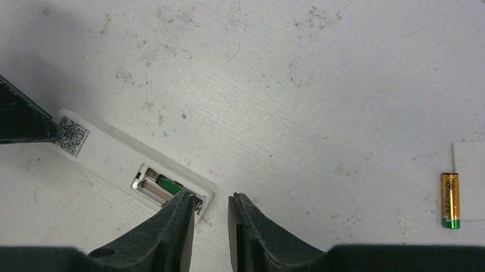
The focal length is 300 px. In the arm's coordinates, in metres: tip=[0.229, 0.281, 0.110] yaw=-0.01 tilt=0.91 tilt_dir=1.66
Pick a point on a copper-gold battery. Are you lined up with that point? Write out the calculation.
Copper-gold battery: at (449, 178)
Where the gripper would land if lowered vertically: (227, 186)
Offset right in the image ≈ 0.172 m
Offset up in the image ≈ 0.007 m
Image right, in the arm's axes = (cos(yaw), sin(yaw)) = (cos(-0.01), sin(-0.01)) = (1.000, -0.010)
Image up, in the arm's axes = (-sin(yaw), cos(yaw)) = (0.010, 1.000)
Move = offset right × image right + offset up × image up = 0.172 × (1.000, -0.010) + 0.007 × (0.010, 1.000) = (0.172, 0.005) m
Target = tip + move = (0.229, 0.281) + (0.172, 0.005) = (0.401, 0.286) m
Distance to move = √(0.172² + 0.005²) = 0.172 m
Lined up (within 0.02 m)? 0.172 ≥ 0.02, so no
